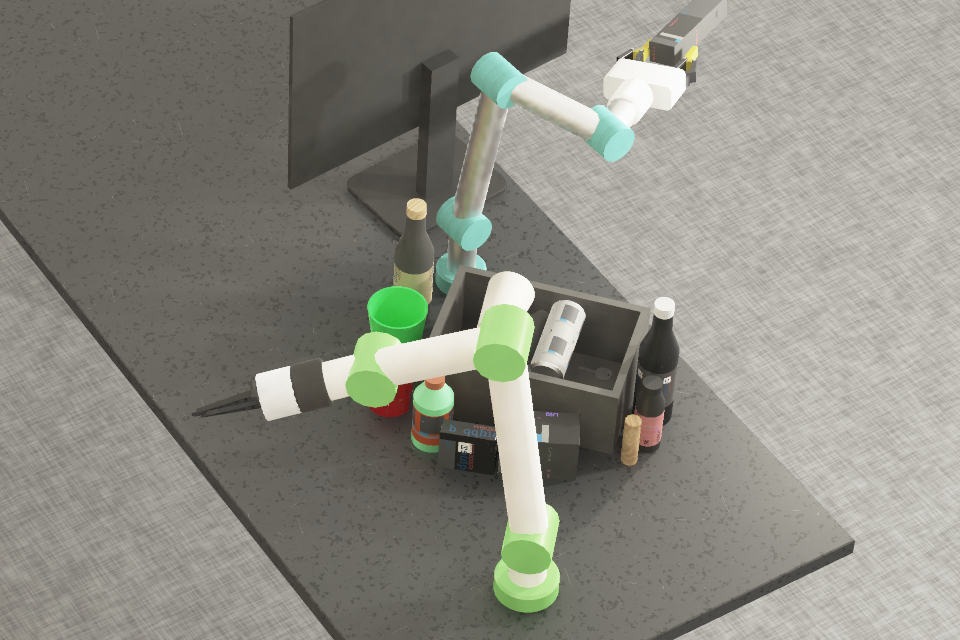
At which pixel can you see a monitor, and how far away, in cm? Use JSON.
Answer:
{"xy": [401, 88], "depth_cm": 548.8}

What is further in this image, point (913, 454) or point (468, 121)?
point (468, 121)

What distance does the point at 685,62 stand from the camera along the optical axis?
17.927ft

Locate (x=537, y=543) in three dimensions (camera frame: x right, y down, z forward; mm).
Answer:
(81, 313, 4964)

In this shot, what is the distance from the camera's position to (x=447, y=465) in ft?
17.23

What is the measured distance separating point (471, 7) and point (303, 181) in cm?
37.5

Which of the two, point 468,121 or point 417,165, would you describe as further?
point 468,121

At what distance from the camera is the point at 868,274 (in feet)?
22.43

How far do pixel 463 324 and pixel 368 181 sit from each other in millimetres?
352

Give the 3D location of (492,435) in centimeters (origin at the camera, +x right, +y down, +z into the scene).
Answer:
(1.8, 17.0, 520.2)

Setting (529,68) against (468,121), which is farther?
(468,121)

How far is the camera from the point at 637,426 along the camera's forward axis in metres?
5.22

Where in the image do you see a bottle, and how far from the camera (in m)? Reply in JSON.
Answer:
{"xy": [415, 254], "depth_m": 5.359}

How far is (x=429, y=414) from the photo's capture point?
17.127 feet

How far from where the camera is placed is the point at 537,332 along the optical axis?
210.42 inches

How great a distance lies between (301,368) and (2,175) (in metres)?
0.96

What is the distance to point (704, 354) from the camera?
6658mm

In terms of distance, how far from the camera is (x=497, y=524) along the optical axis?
5180 millimetres

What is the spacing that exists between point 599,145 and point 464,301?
1.119ft
